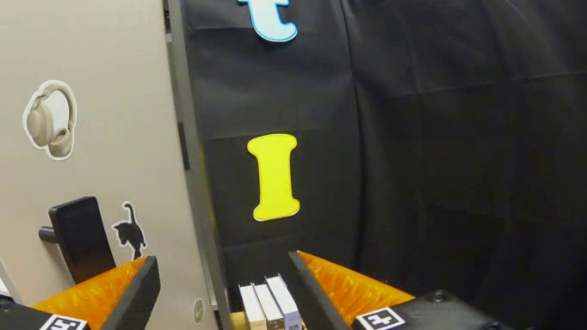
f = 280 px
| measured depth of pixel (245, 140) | 82.1cm |
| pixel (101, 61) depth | 15.4cm |
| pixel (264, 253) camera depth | 89.6cm |
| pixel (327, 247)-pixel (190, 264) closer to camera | Pixel (190, 264) |
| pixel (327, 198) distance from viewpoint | 98.4cm |
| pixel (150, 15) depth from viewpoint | 23.9cm |
